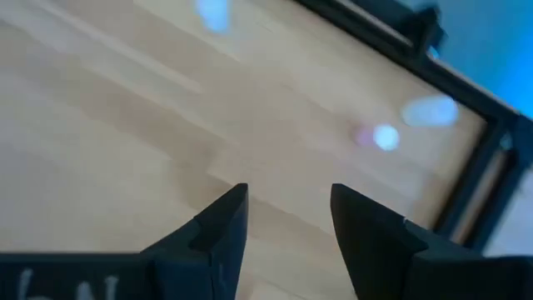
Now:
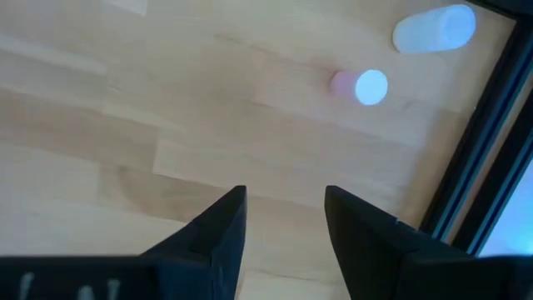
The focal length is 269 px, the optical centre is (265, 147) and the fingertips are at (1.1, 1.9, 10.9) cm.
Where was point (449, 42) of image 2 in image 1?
[439, 121]
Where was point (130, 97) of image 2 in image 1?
[207, 111]
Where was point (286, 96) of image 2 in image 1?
[319, 135]
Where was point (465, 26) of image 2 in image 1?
[451, 112]
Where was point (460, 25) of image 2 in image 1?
[447, 111]
